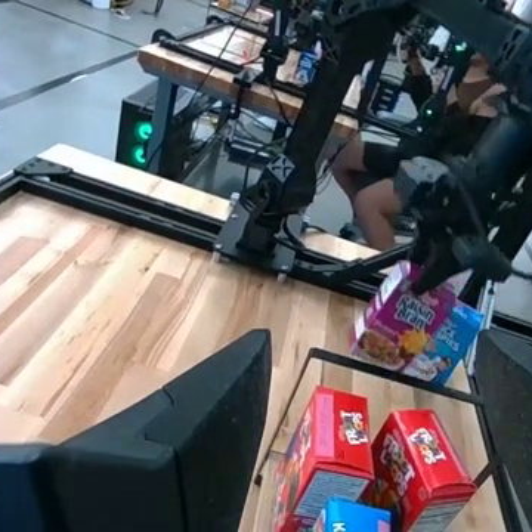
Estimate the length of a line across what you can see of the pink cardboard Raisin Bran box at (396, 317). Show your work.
Physical size ≈ 8.8 cm
Endpoints: (371, 302), (432, 338)
Size in pixels = √((432 − 371)² + (338 − 302)²) = 71 px
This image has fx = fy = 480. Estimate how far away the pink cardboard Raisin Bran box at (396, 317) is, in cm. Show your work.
Depth = focal length × physical size / size in pixels = 480 × 8.8 / 71 = 59.5 cm
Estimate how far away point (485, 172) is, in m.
0.47
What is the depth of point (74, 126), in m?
2.89
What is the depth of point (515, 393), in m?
0.09
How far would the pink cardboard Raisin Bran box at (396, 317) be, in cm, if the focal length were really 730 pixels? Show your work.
Depth = focal length × physical size / size in pixels = 730 × 8.8 / 71 = 90.5 cm
